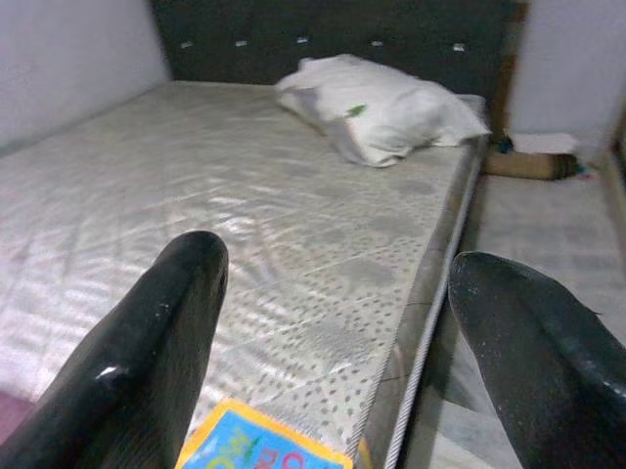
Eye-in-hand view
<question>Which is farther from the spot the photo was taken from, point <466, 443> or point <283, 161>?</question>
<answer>point <283, 161></answer>
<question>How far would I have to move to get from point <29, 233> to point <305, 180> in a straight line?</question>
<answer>62.9 cm</answer>
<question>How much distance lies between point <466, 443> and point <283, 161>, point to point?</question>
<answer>78.6 cm</answer>
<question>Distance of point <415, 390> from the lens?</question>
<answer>58.8 cm</answer>
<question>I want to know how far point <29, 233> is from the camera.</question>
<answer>88.4 cm</answer>
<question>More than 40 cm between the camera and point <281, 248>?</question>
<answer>yes</answer>
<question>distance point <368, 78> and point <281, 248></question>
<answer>57.3 cm</answer>
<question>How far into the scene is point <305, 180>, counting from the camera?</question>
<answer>96.1 cm</answer>
